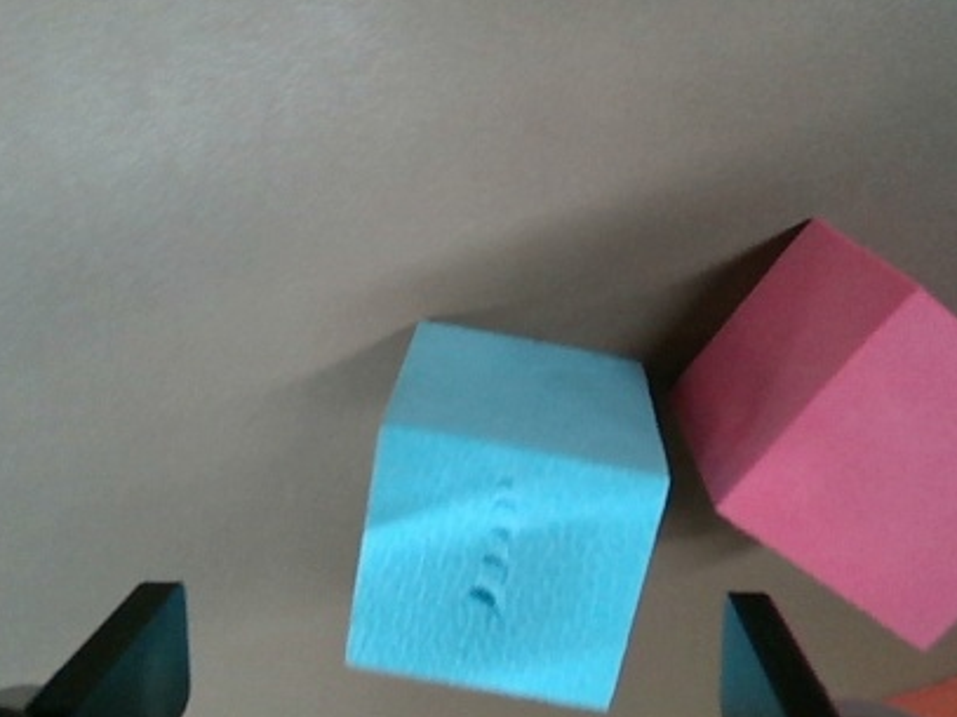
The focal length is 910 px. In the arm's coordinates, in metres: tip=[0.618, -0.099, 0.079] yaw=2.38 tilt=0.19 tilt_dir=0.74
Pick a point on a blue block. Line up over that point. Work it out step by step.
Blue block: pixel (518, 490)
Where the gripper would land: (464, 563)
Gap right in the image ≈ 0.012 m
Gap up in the image ≈ 0.017 m
Image right, in the arm's axes = (cos(yaw), sin(yaw)) = (cos(2.38), sin(2.38)) = (-0.724, 0.690)
Image up, in the arm's axes = (-sin(yaw), cos(yaw)) = (-0.690, -0.724)
Move = gap right × image right + gap up × image up = 0.012 × (-0.724, 0.690) + 0.017 × (-0.690, -0.724) = (-0.020, -0.004) m
New position = tip + move = (0.618, -0.099) + (-0.020, -0.004) = (0.598, -0.103) m
Distance to move = √((-0.020)² + (-0.004)²) = 0.02040 m
Lined up to begin with (within 0.02 m)? 0.02040 ≥ 0.02, so no
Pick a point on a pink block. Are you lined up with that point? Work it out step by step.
Pink block: pixel (864, 436)
Where the gripper would land: (464, 563)
Gap right in the image ≈ 0.081 m
Gap up in the image ≈ 0.027 m
Image right, in the arm's axes = (cos(yaw), sin(yaw)) = (cos(2.38), sin(2.38)) = (-0.724, 0.690)
Image up, in the arm's axes = (-sin(yaw), cos(yaw)) = (-0.690, -0.724)
Move = gap right × image right + gap up × image up = 0.081 × (-0.724, 0.690) + 0.027 × (-0.690, -0.724) = (-0.077, 0.036) m
New position = tip + move = (0.618, -0.099) + (-0.077, 0.036) = (0.541, -0.063) m
Distance to move = √((-0.077)² + 0.036²) = 0.085 m
Lined up (within 0.02 m)? 0.085 ≥ 0.02, so no
